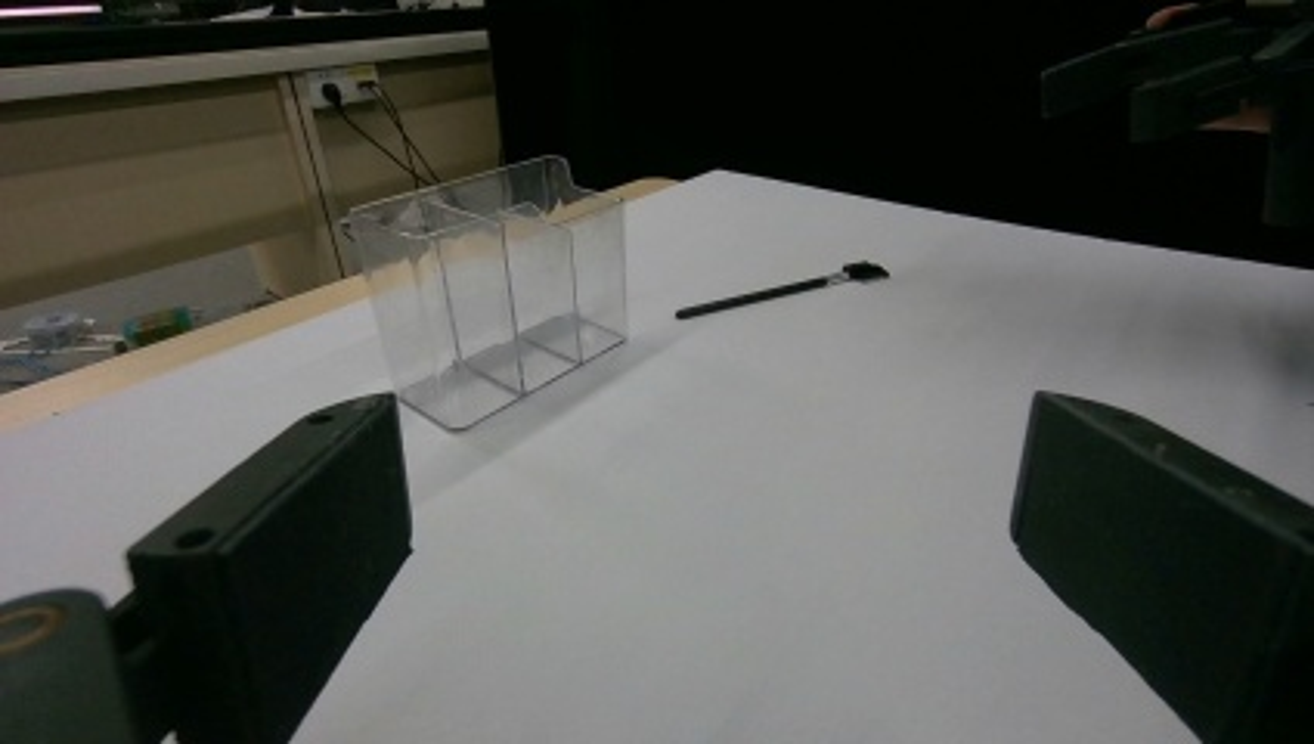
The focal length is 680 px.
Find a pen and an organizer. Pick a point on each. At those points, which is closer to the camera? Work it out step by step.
Pen: pixel (859, 271), depth ≈ 47.8 cm
Organizer: pixel (491, 249), depth ≈ 30.1 cm
Depths: 30.1 < 47.8
Answer: organizer
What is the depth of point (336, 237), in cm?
165.8
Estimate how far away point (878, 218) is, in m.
0.594
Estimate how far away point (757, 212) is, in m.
0.611
